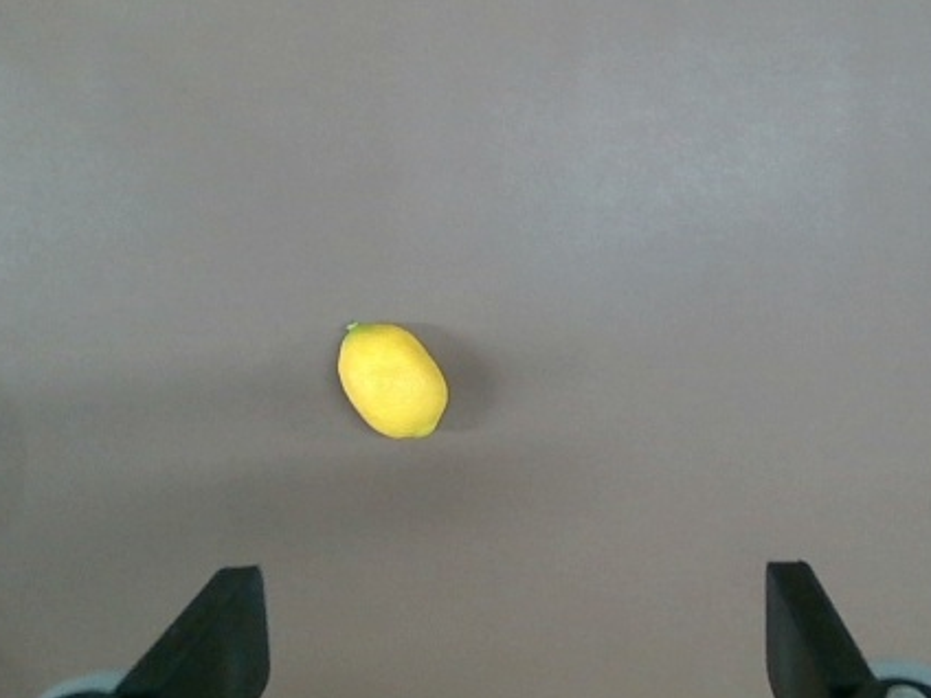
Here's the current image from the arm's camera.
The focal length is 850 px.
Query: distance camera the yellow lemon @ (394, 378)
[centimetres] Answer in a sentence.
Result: From the viewpoint of this photo, the yellow lemon @ (394, 378) is 56.8 centimetres away.
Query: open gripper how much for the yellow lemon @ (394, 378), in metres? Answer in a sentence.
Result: Width-wise, the yellow lemon @ (394, 378) comes in at 0.074 metres.
